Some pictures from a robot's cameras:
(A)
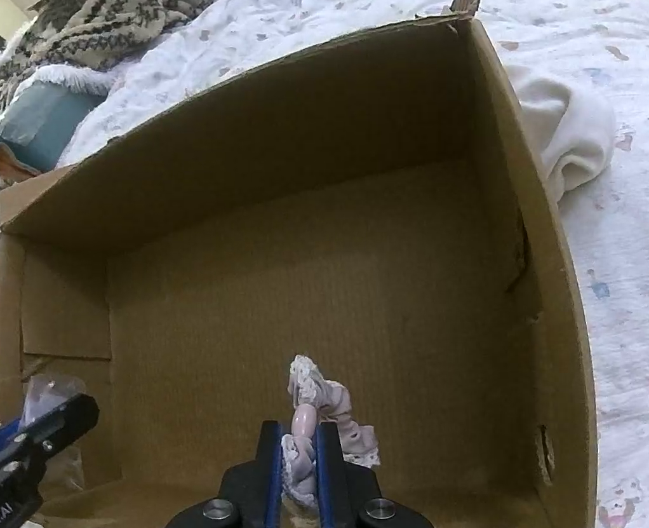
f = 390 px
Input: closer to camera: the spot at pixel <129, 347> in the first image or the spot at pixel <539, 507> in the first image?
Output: spot at pixel <539, 507> in the first image
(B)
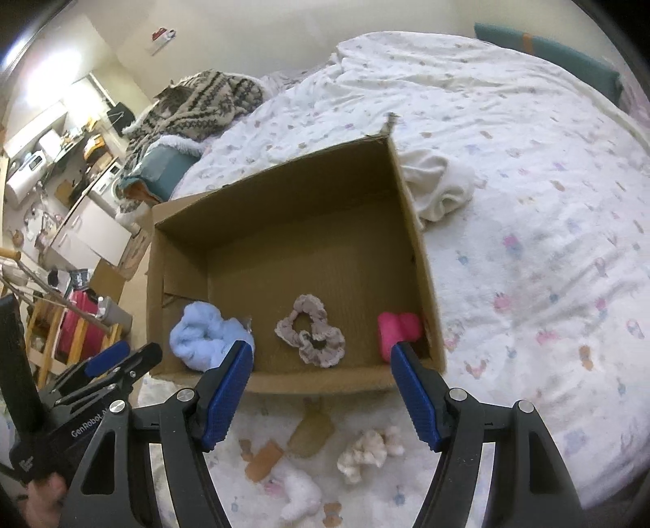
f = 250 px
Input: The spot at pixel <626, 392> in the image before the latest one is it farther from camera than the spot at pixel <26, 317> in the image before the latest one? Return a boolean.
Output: False
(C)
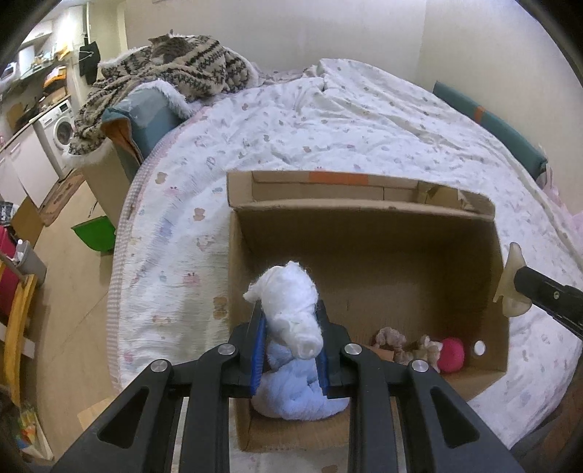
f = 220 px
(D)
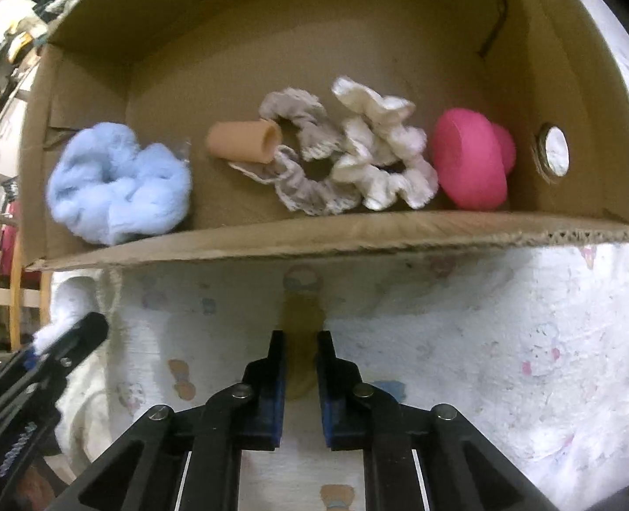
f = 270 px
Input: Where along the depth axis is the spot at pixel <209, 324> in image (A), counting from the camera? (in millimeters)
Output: 233
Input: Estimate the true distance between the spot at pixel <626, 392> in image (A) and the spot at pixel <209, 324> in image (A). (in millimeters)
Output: 244
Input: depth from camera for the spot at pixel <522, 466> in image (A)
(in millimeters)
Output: 147
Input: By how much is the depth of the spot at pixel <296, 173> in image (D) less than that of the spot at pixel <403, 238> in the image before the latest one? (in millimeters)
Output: 110
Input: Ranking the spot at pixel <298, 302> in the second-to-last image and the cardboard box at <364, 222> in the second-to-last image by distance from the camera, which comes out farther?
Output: cardboard box at <364, 222> in the second-to-last image
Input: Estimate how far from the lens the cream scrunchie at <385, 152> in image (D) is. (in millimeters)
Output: 108
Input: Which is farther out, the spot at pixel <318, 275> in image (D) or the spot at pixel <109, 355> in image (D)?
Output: spot at pixel <109, 355> in image (D)
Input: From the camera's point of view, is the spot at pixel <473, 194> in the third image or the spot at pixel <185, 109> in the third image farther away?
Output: spot at pixel <185, 109> in the third image
